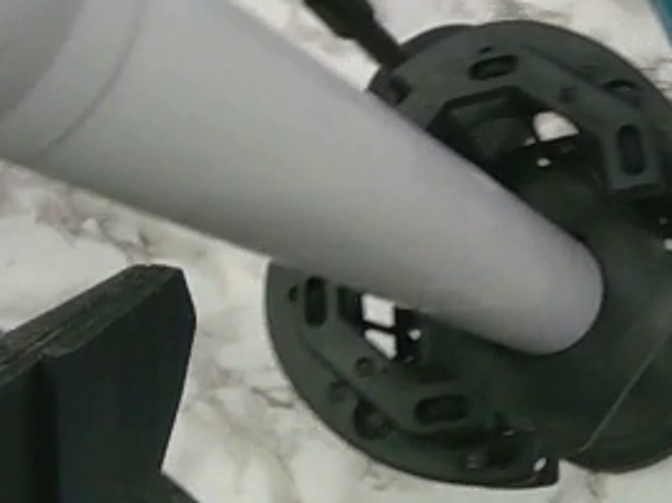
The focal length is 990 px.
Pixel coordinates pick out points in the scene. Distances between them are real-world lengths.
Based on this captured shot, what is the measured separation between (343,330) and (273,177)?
3.32 inches

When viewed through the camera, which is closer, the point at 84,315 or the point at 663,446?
the point at 84,315

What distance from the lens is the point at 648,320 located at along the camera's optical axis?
228 mm

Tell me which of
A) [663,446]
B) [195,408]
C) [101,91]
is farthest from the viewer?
[195,408]

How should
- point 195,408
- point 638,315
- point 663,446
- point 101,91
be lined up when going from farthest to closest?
1. point 195,408
2. point 663,446
3. point 638,315
4. point 101,91

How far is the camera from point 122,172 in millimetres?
135

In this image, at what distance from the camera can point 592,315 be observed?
230 millimetres

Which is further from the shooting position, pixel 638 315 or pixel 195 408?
pixel 195 408

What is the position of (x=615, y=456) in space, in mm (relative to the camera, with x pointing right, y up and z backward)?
(127, -94, -447)

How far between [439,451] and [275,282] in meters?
0.054

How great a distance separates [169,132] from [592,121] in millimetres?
108

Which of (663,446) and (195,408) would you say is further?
(195,408)

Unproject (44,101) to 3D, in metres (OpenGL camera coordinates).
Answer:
(-0.033, 0.017, -0.118)

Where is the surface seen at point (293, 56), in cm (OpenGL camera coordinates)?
(-0.6, 2.9, -14.8)

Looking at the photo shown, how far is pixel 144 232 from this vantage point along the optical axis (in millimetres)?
675

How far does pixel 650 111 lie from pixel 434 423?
83 millimetres

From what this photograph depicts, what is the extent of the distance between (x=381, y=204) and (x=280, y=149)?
26 millimetres

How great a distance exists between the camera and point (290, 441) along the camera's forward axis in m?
0.561

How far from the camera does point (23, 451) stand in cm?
10.7

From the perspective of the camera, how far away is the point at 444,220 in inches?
7.04

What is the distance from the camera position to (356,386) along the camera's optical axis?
22.1 centimetres

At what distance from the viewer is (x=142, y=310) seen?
13.7 centimetres

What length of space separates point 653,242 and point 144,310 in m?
0.136
